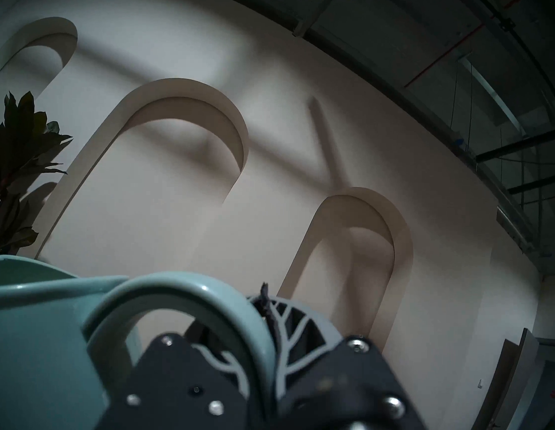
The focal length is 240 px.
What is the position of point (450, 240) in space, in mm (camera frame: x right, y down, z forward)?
(1360, 194, 1809)

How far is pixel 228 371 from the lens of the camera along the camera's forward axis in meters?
0.07

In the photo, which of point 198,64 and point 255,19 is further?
point 255,19

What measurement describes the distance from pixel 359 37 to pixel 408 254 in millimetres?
2679

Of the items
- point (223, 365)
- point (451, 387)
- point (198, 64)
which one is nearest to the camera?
point (223, 365)

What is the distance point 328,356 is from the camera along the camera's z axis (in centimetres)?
7.4

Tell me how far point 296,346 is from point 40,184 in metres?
1.54

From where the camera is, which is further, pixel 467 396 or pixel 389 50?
pixel 389 50

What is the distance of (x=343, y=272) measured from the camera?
5.464 ft

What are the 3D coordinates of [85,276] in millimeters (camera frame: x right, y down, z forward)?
(-1054, 331, 1164)

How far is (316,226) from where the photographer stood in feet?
5.48

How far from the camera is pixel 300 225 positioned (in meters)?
1.42

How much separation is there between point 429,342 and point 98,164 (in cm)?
246.9

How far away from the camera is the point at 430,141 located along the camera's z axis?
1955 mm

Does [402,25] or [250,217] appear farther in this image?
[402,25]

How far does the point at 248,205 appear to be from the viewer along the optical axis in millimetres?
1339

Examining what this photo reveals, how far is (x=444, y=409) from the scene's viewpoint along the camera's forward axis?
59.69 inches

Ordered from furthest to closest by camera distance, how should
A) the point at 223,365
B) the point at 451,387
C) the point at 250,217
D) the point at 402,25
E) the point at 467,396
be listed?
the point at 402,25 → the point at 467,396 → the point at 451,387 → the point at 250,217 → the point at 223,365

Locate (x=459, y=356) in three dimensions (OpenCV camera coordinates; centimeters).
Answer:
(144.1, 109.2, 164.2)

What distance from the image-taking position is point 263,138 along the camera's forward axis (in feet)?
4.76

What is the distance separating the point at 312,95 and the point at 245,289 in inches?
52.67

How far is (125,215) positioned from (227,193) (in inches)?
24.14

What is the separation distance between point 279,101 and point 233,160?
0.48 m
